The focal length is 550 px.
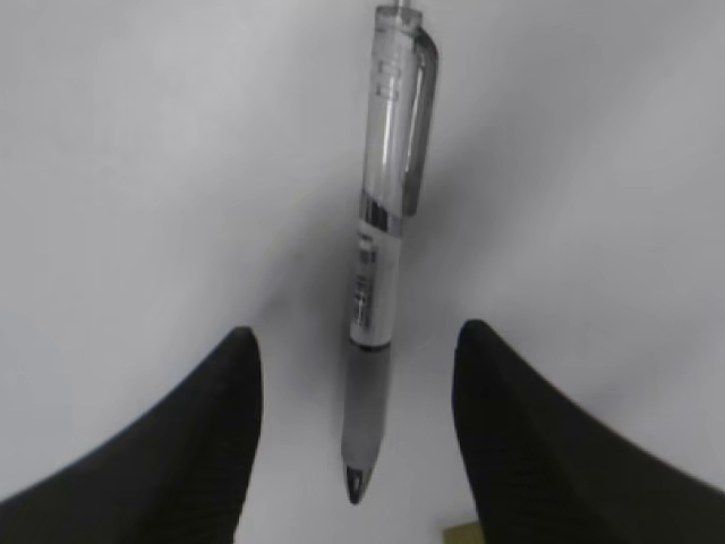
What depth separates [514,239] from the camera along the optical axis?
0.479 feet

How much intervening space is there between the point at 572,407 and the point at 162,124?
4.38 inches

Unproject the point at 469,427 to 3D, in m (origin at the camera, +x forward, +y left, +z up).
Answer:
(0.109, -0.020, -0.034)

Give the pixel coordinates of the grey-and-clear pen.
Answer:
(380, 261)

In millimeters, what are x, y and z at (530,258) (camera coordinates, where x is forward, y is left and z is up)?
(148, -44, -2)

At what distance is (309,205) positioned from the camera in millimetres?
143

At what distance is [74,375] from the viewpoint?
16.0 centimetres

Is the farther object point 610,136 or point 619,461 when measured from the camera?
point 610,136

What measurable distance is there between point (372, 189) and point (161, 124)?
54 mm

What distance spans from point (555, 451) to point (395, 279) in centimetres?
7.7

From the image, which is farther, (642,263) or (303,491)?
(303,491)

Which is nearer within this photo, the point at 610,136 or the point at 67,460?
the point at 610,136

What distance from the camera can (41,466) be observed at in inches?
6.65

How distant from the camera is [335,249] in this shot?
147 millimetres

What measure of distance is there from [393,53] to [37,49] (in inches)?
3.26

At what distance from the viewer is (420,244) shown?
14.6 centimetres

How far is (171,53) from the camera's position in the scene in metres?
0.132

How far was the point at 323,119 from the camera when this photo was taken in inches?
5.35
